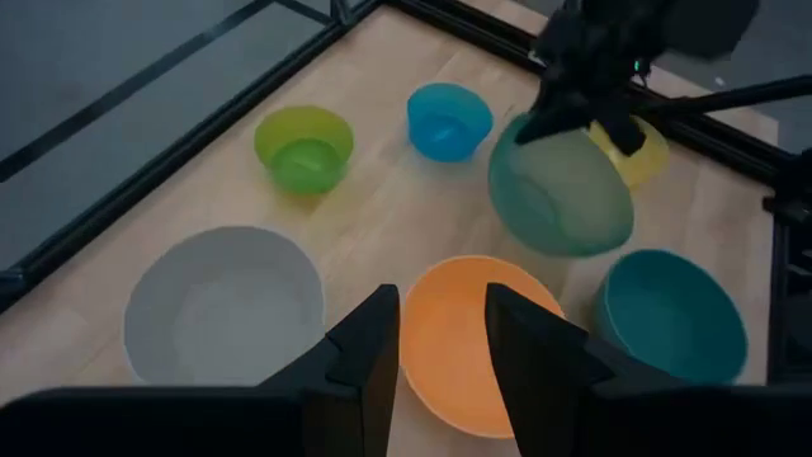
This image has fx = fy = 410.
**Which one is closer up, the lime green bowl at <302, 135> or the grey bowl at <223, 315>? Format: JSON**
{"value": "grey bowl"}

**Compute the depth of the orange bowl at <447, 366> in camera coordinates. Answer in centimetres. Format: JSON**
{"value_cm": 42.6}

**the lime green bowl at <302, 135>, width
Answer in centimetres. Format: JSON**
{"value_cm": 11.6}

